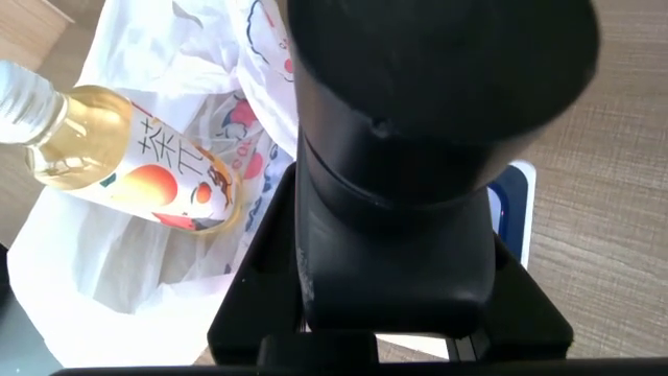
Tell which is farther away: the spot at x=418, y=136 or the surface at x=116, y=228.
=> The surface at x=116, y=228
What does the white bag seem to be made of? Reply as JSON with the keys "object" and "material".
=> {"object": "white bag", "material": "thin plastic"}
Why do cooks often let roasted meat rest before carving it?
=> Resting helps the meat hold on to its juices when it is cut.
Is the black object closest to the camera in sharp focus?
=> No, the black object nearest the camera looks blurry, especially toward the top.
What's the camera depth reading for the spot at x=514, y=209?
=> 16.6 cm
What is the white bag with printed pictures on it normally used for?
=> Carrying shopping
